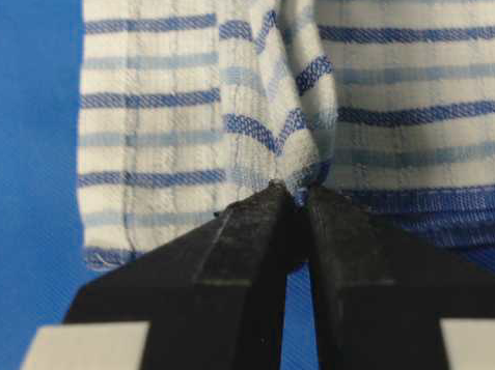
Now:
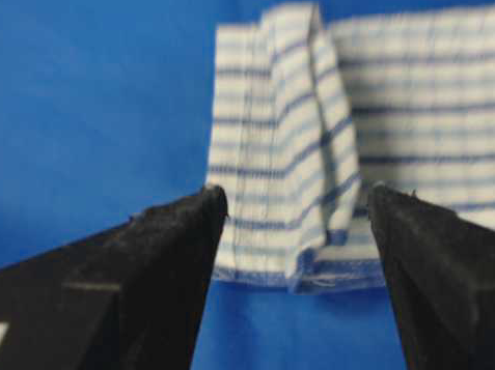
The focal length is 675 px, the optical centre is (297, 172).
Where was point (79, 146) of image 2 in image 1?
out of view
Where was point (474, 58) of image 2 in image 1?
out of view
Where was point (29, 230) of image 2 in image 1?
out of view
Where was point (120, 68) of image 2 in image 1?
out of view
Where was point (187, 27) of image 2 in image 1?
out of view
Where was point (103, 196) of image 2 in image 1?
out of view
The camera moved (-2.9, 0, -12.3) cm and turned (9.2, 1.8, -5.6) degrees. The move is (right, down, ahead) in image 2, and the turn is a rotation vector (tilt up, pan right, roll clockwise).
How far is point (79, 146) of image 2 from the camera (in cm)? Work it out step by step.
Match in image 1: out of view, so can't triangulate
Estimated depth ~ 36.4 cm
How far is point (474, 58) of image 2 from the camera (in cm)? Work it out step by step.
Match in image 1: out of view, so can't triangulate
Estimated depth ~ 35.9 cm
